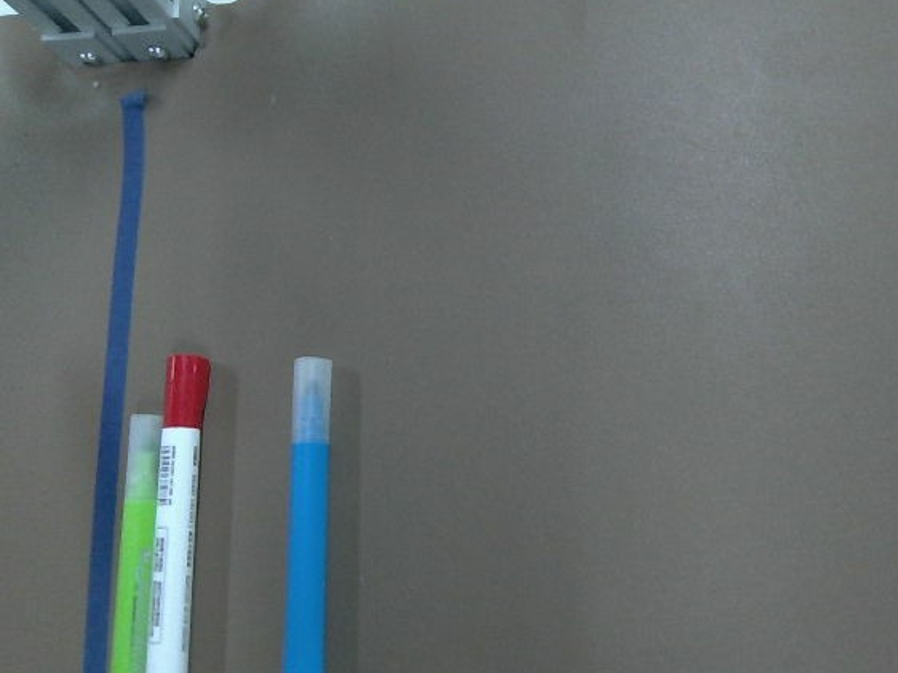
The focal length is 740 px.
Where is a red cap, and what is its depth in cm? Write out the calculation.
Location: (186, 389)
Opposite edges: (184, 425), (189, 355)
Apparent size = sqrt((189 - 184)^2 + (425 - 355)^2) = 70 px
True size ≈ 3.0 cm
Depth = focal length * true size / apparent size = 740 * 3.0 / 70 = 31.7 cm
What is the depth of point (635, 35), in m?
0.33
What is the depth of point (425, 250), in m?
0.32
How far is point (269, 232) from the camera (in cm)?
33.0
